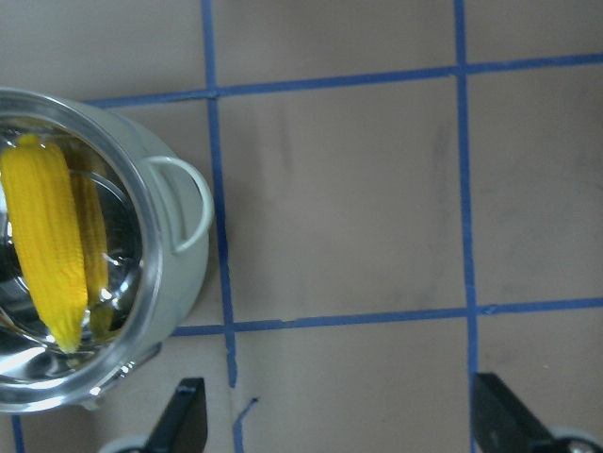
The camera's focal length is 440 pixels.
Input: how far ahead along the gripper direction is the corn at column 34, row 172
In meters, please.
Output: About 0.198m.
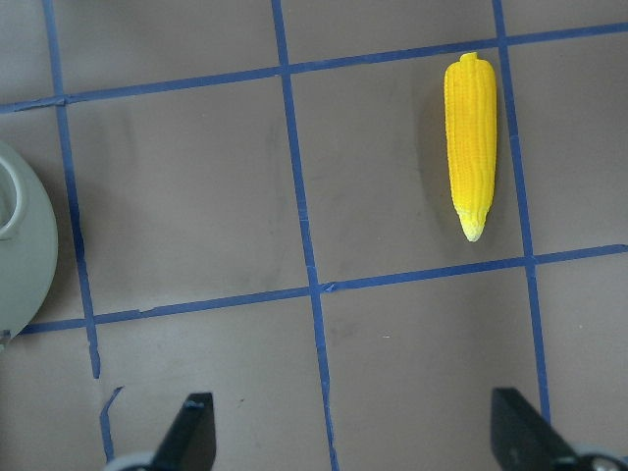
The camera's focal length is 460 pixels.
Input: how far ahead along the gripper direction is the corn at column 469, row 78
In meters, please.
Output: About 0.306m.
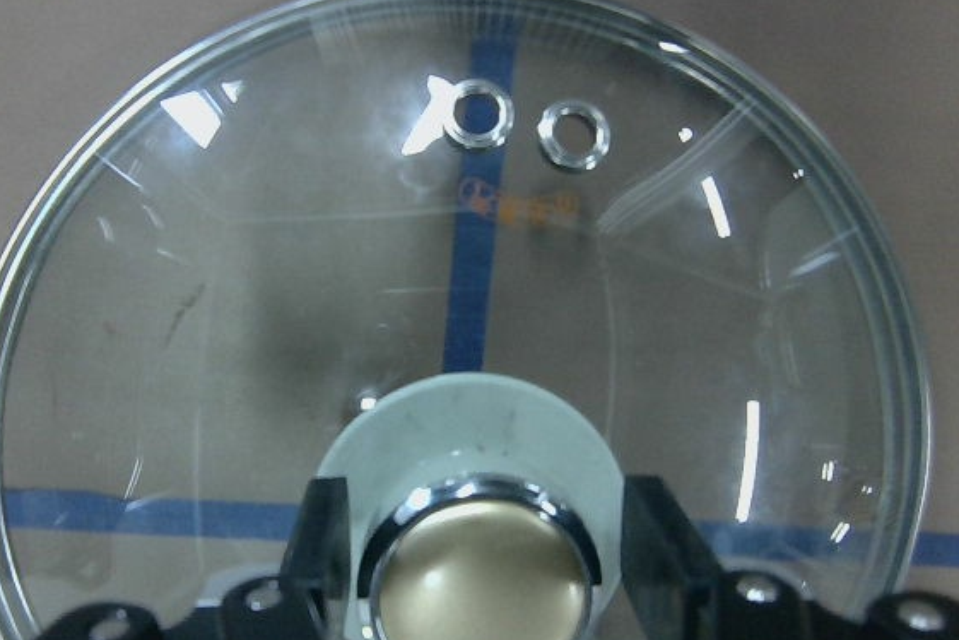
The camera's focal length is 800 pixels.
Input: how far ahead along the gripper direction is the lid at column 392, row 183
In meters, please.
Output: About 0.046m.
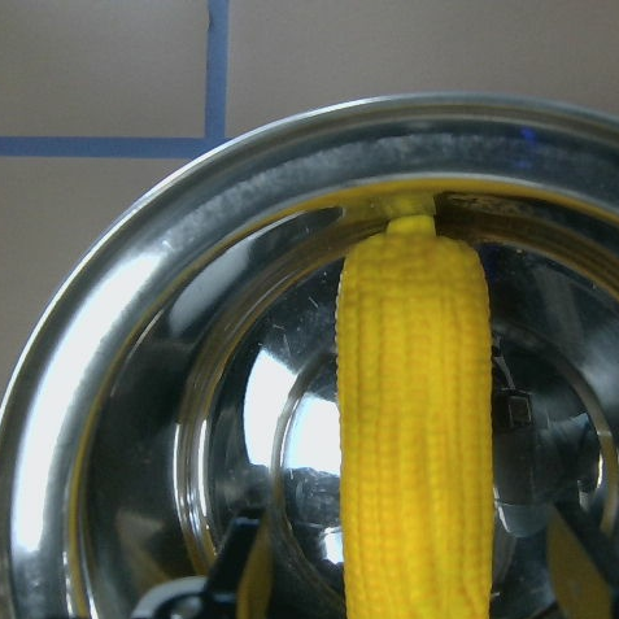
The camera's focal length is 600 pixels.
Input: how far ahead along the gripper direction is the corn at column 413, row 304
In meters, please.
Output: About 0.029m.
